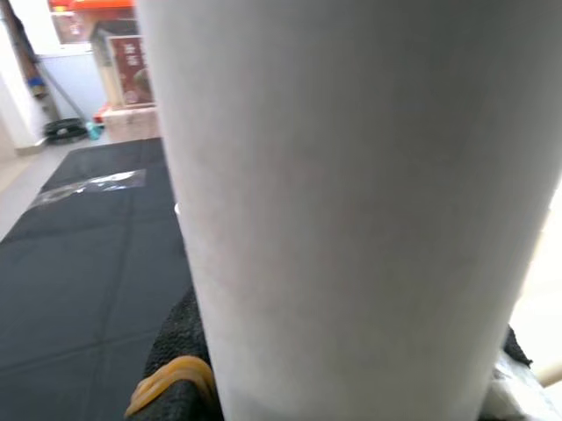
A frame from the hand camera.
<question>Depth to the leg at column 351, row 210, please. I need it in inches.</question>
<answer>The leg at column 351, row 210 sits about 1.7 in away.</answer>
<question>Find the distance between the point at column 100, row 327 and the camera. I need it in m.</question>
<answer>Maybe 0.292 m.</answer>
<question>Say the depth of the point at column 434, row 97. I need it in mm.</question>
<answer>The point at column 434, row 97 sits about 37 mm away.</answer>
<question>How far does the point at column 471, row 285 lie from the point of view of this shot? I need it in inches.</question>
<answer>Maybe 1.9 in.</answer>
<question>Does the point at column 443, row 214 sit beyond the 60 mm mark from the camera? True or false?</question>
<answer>false</answer>
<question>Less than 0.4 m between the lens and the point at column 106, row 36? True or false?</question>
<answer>false</answer>
